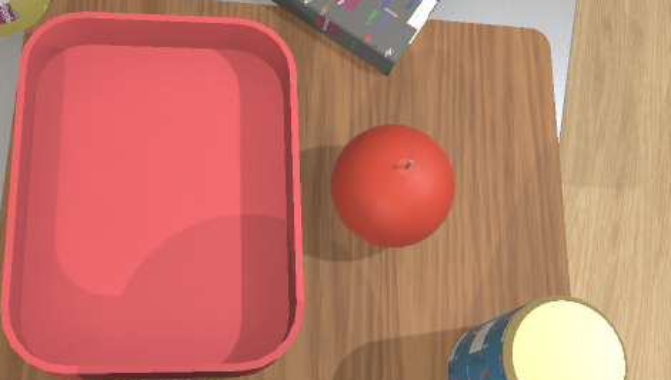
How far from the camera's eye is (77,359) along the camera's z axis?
526 mm

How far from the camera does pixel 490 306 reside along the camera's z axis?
0.590 meters

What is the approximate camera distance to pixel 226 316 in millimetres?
552

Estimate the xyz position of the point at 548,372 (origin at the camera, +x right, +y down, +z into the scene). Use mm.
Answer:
(118, 101, 468)

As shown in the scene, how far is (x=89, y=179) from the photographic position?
564 millimetres

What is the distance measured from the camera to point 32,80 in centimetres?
56.1

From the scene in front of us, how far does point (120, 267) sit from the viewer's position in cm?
54.9

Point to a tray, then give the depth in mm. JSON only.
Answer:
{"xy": [153, 199], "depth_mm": 568}

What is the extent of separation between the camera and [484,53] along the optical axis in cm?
65.3

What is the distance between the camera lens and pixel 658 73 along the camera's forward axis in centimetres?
154.9

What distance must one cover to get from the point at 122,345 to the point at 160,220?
0.286 feet

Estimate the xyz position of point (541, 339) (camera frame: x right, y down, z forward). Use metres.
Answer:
(0.116, 0.084, 0.473)
